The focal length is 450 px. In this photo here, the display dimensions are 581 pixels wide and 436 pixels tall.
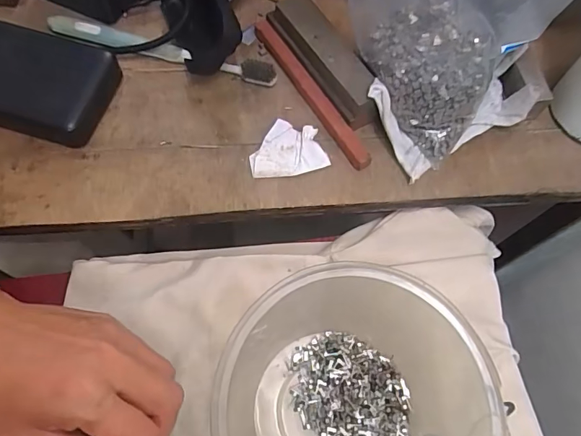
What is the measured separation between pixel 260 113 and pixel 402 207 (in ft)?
0.413

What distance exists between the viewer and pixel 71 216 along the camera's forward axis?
11.61 inches

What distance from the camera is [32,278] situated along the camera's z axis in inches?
12.34

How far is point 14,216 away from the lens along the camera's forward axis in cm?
29.3

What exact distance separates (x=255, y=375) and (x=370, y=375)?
75 mm

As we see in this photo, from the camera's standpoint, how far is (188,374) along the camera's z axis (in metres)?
0.277

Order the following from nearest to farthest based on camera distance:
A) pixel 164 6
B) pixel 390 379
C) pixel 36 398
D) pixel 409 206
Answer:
pixel 36 398
pixel 390 379
pixel 409 206
pixel 164 6

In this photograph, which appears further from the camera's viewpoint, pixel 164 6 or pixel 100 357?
pixel 164 6

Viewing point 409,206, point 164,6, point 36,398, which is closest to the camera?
point 36,398

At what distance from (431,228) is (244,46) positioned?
0.205 m

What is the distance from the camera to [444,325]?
291 mm

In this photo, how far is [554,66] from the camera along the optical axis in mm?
368

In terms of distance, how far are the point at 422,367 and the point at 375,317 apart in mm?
43

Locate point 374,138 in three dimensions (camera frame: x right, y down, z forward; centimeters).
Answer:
(6.2, -5.8, 33.0)

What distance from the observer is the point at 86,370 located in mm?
214

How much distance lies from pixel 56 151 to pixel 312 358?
0.744 ft

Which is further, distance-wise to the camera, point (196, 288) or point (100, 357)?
point (196, 288)

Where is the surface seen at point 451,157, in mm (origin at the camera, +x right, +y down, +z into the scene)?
(116, -43, 322)

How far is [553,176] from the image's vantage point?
32.1 centimetres

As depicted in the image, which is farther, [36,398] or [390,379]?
[390,379]

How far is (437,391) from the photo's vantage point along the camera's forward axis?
289 mm

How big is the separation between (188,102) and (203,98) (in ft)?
0.038

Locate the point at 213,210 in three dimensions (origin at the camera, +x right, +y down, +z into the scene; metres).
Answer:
(-0.052, -0.005, 0.304)
